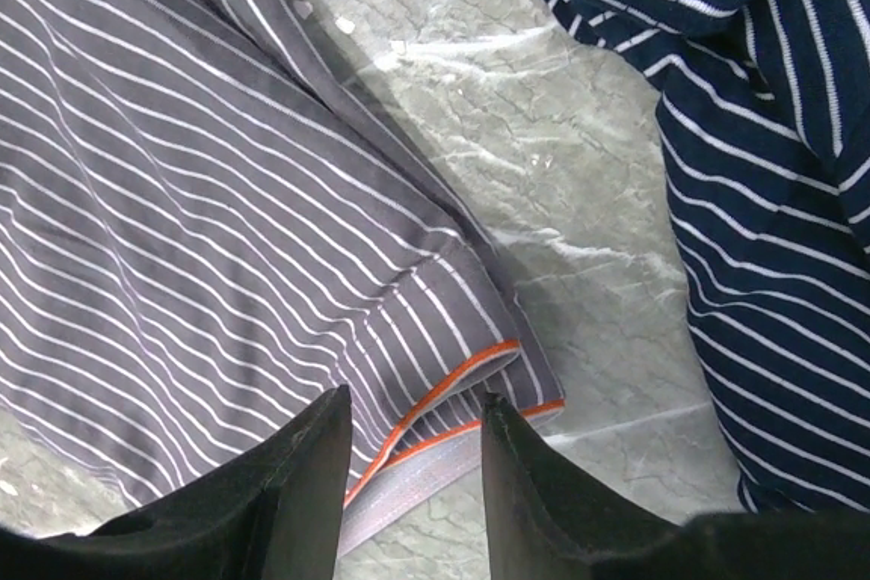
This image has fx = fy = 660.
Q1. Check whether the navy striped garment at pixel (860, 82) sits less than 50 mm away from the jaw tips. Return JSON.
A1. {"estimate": false}

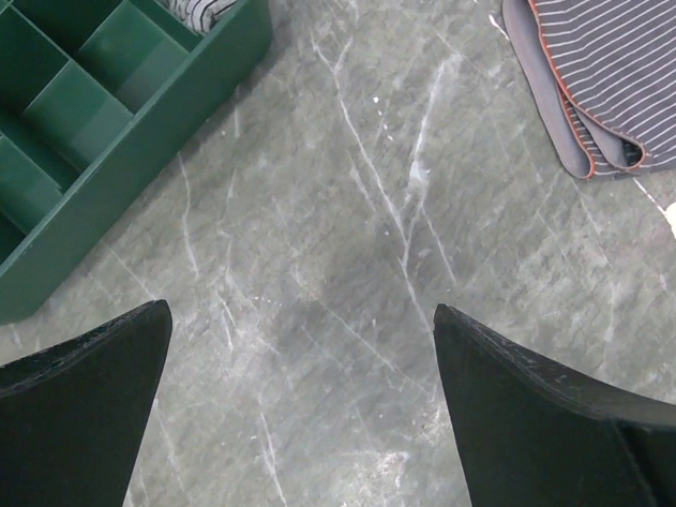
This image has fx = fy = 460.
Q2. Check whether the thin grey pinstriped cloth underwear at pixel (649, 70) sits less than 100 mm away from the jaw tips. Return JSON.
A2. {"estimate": false}

